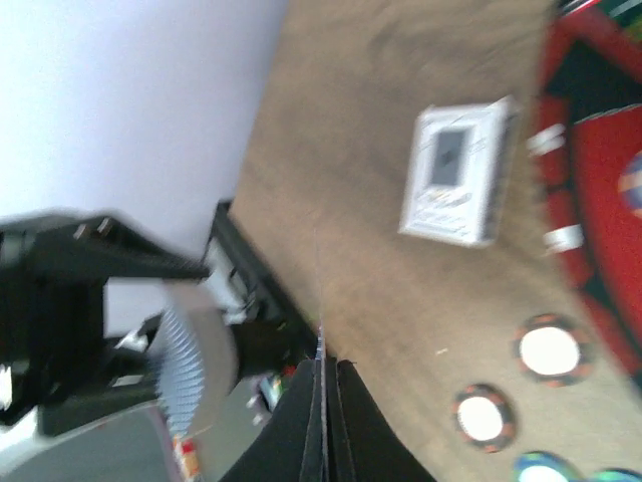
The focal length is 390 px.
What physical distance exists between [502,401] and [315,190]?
271 millimetres

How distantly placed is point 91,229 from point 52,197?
1.420ft

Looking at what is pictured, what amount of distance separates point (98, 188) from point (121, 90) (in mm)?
144

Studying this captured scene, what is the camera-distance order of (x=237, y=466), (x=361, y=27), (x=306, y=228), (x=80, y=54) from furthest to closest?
(x=80, y=54) > (x=306, y=228) > (x=361, y=27) > (x=237, y=466)

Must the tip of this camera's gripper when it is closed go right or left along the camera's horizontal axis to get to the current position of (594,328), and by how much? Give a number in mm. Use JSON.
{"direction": "right", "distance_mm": 147}

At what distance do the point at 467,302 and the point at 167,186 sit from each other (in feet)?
1.642

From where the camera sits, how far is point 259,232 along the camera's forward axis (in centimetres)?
53.5

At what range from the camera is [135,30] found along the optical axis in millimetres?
491

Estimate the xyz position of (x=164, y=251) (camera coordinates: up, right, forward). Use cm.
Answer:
(-0.6, -8.4, 21.2)

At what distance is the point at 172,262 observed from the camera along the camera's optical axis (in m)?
0.194

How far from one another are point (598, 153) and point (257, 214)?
1.335 ft

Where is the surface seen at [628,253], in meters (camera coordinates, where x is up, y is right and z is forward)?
(-0.006, 0.157, 0.197)

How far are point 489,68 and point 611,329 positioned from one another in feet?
0.593

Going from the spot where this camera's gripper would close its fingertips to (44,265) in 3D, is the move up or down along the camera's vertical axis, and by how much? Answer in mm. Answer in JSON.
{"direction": "up", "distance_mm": 23}

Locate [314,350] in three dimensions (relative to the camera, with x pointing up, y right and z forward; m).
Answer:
(-0.115, -0.005, 0.408)

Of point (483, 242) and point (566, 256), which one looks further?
point (483, 242)

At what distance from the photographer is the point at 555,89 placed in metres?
0.230

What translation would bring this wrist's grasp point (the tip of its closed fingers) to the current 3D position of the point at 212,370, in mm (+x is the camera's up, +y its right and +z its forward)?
(-20, -46, 68)

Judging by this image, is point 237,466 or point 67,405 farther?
point 67,405

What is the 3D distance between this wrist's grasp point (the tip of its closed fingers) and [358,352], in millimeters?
278

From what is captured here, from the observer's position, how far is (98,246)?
179 mm

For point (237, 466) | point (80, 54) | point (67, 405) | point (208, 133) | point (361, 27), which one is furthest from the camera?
point (208, 133)

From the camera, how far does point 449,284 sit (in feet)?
0.936

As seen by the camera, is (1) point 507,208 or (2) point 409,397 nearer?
(1) point 507,208

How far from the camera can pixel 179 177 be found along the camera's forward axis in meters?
0.616

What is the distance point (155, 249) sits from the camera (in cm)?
21.4

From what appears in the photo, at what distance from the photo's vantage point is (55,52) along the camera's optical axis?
46.3cm
